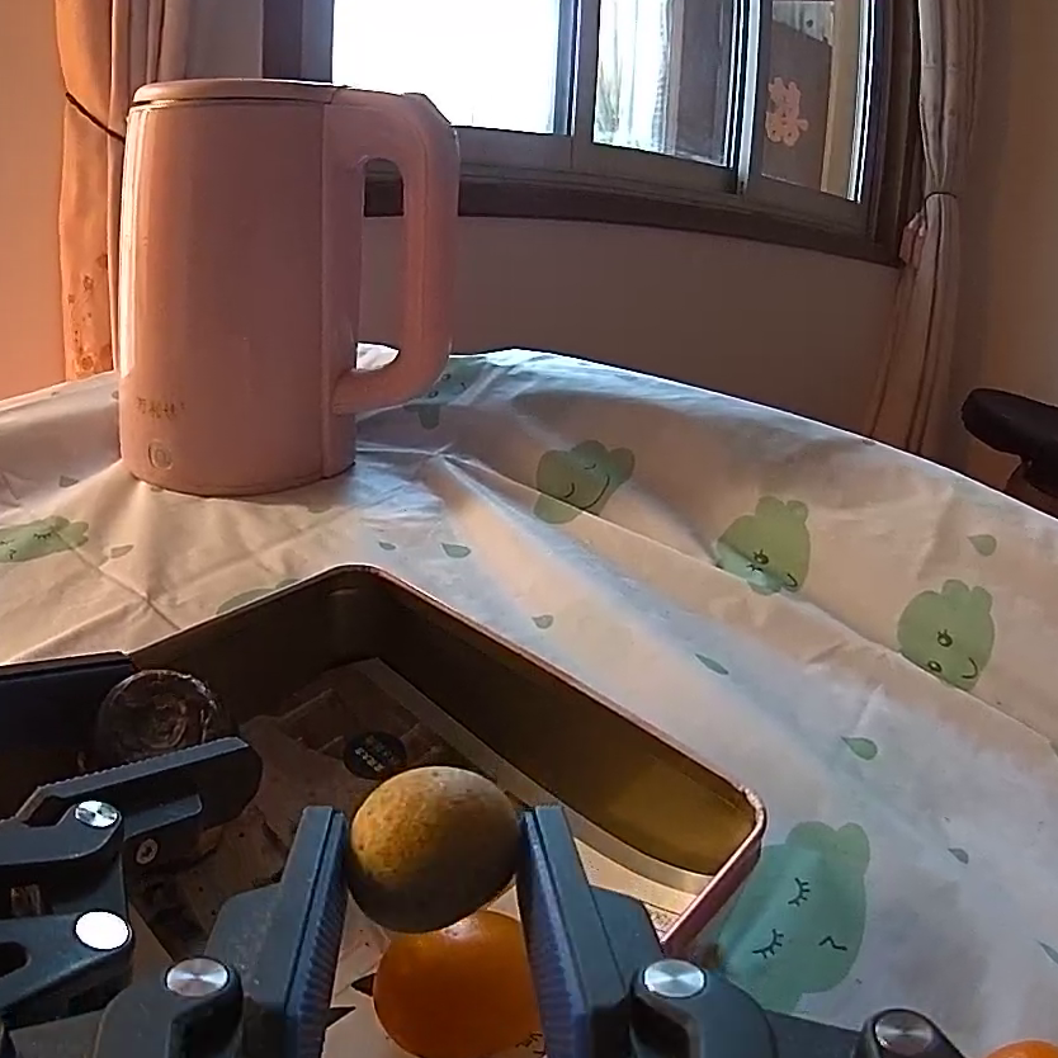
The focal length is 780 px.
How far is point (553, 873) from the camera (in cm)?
9.8
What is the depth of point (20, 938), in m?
0.085
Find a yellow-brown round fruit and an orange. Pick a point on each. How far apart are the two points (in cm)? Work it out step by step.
Yellow-brown round fruit: at (433, 837), depth: about 10.6 cm
Orange: at (454, 997), depth: about 14.0 cm
Offset in the image plane: about 4.3 cm
Depth offset = 14.0 - 10.6 = 3.4 cm
Straight-line distance = sqrt(offset in the image plane^2 + depth offset^2) = sqrt(4.3^2 + 3.4^2) = 5.5 cm
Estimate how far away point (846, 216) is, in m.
1.646
